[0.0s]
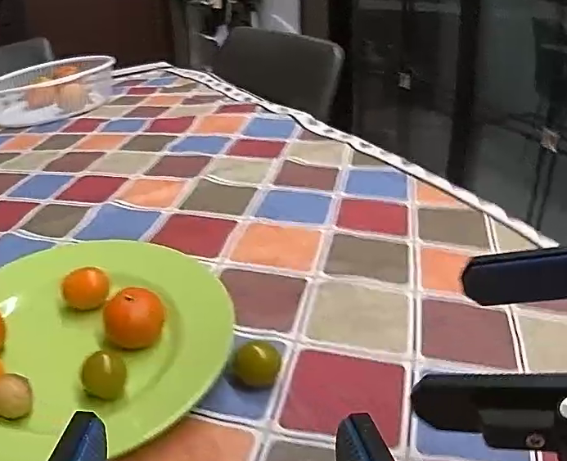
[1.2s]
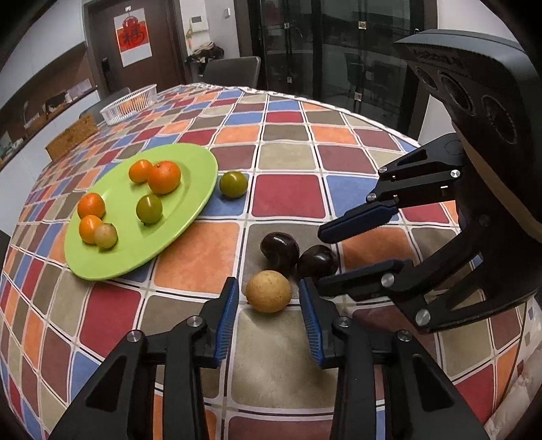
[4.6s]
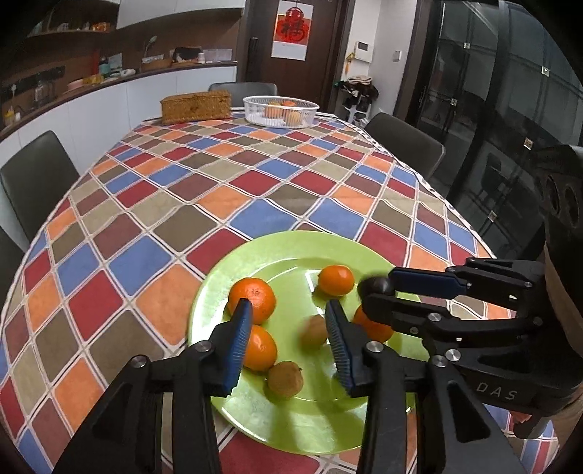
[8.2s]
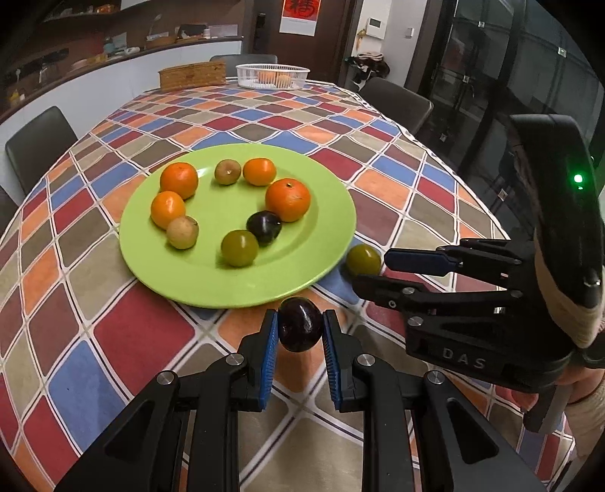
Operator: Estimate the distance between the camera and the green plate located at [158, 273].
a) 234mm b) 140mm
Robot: b
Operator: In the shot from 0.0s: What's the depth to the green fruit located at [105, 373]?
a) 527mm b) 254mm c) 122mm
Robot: b
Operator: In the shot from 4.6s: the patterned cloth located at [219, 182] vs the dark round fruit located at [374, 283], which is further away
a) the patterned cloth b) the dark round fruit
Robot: a
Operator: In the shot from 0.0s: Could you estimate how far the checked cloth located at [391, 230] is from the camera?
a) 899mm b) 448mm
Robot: b
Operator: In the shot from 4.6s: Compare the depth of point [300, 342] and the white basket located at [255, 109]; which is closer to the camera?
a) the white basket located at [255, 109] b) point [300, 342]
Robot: b
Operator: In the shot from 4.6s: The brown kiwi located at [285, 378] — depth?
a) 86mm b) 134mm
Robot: b
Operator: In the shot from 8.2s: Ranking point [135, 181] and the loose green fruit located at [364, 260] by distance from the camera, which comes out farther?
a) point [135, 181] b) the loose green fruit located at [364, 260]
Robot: a
